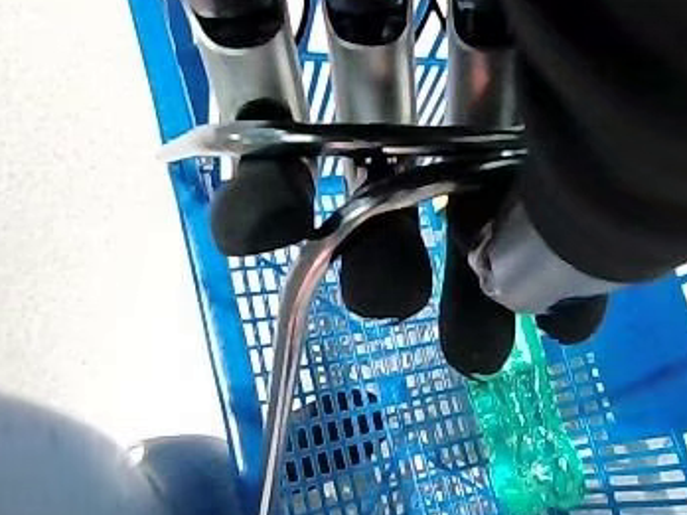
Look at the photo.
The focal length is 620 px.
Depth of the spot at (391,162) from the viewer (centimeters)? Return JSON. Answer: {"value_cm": 13.9}
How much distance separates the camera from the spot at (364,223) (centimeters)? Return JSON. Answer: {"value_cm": 14.9}
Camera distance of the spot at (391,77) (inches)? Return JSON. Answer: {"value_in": 5.7}
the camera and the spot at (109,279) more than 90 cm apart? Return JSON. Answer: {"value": false}
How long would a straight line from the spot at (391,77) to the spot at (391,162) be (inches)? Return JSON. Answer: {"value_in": 0.8}
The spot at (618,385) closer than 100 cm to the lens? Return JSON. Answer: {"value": true}
